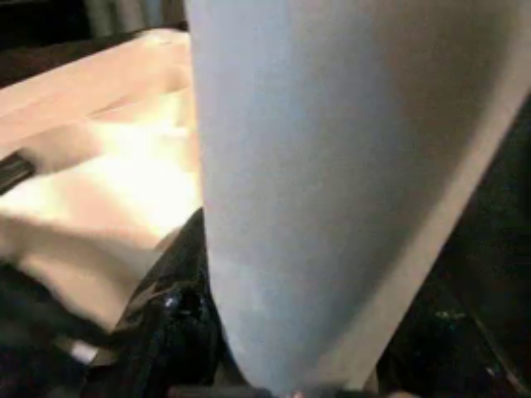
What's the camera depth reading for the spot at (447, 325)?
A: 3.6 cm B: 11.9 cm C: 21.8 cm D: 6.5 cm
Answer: D
